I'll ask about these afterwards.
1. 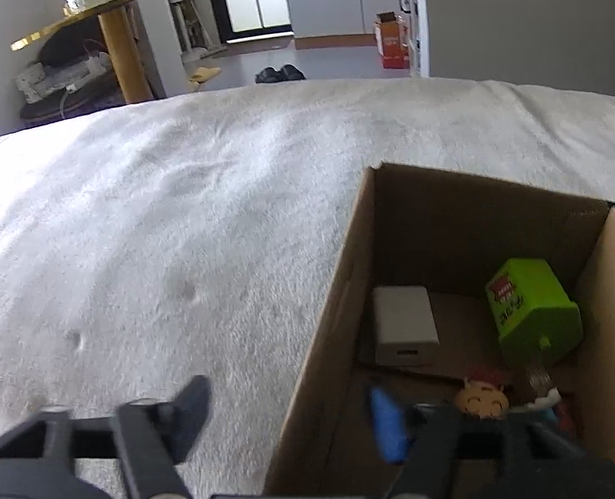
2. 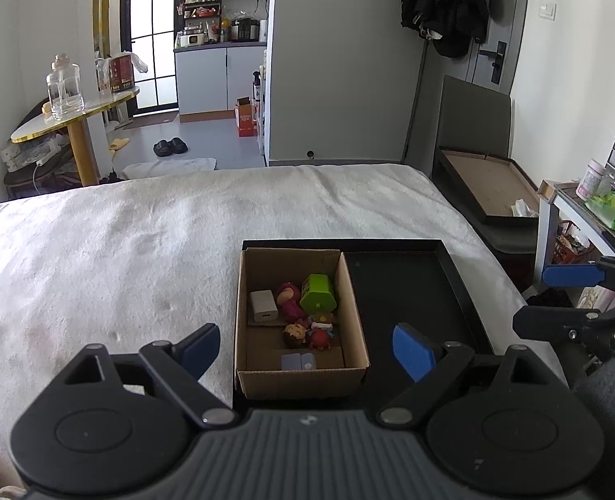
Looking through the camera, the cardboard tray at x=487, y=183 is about 0.872 m away.
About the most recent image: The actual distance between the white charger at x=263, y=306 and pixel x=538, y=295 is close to 0.853 m.
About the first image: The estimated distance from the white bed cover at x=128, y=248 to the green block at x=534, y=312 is 0.341 m.
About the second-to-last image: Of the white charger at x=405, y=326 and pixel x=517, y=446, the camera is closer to pixel x=517, y=446.
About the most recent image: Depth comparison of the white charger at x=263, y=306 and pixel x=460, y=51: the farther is pixel x=460, y=51.
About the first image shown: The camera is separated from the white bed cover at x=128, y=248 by 0.367 m.
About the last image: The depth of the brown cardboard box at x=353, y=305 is 0.385 m.
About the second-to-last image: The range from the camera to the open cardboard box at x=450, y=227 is 0.232 m.
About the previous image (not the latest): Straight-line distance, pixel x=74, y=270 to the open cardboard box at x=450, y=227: 0.338 m.
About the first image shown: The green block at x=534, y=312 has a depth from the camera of 0.189 m.
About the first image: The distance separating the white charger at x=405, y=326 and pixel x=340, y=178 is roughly 0.226 m.
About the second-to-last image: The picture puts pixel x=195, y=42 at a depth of 2.894 m.
